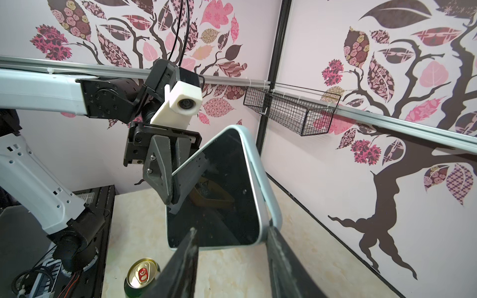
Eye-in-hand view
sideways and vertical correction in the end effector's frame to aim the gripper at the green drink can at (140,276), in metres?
Left by 0.180 metres / down by 0.274 metres

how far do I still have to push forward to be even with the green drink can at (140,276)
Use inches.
Approximately 4.7 inches

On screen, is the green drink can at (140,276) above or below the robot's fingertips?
Below

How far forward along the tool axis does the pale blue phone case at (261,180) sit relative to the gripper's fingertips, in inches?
Approximately 0.7 inches

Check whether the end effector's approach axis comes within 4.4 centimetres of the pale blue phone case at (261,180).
Yes

